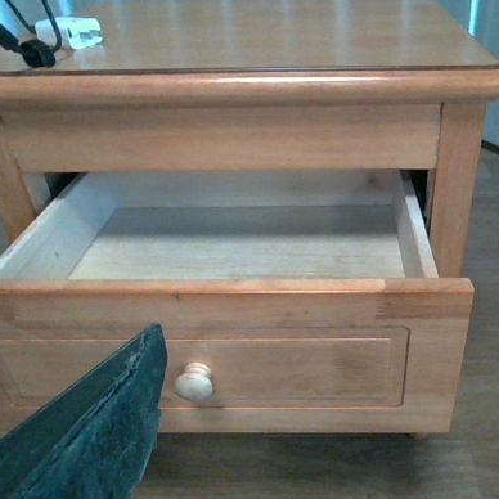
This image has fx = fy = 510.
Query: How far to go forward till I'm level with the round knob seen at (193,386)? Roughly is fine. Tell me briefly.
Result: About 159 mm.
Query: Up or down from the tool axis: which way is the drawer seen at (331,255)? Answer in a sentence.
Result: Move the gripper down.
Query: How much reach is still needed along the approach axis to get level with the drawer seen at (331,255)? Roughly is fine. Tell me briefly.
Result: About 357 mm, forward only.
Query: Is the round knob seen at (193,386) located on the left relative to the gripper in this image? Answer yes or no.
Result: Yes.
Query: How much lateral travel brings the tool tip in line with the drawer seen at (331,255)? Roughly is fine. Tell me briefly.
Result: Estimate: 3 mm left.
